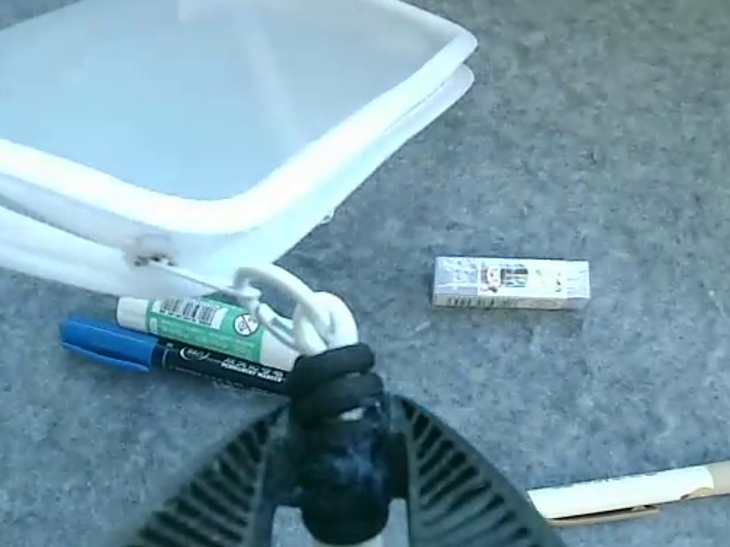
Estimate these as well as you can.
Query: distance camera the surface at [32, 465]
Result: 25.3cm
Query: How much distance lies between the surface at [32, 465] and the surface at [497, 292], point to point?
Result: 19.1cm
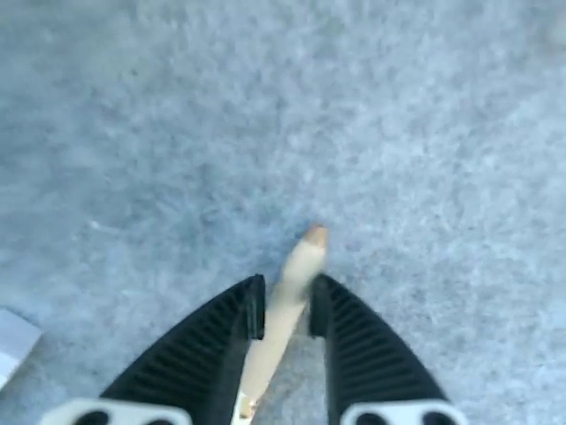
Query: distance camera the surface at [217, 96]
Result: 10.4cm
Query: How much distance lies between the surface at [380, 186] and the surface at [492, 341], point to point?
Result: 7.2cm
